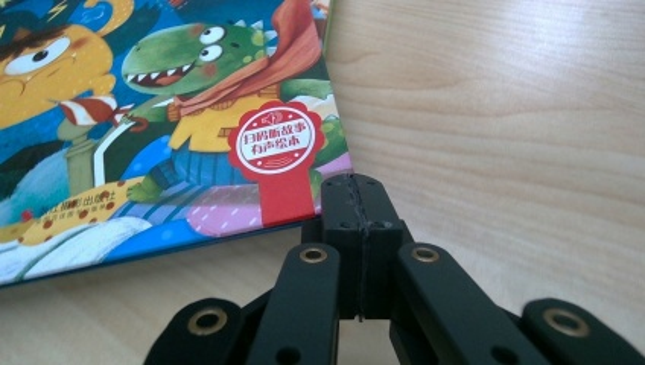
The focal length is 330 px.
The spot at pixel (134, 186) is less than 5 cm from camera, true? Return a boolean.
False
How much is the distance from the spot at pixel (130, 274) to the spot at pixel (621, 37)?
25.4 cm.
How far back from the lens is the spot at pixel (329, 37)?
19.4 cm.
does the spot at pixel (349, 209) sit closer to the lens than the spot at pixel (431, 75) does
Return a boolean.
True
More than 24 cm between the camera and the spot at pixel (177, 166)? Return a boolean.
False
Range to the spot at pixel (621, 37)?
16.1 cm.
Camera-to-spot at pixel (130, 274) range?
14.1 cm.
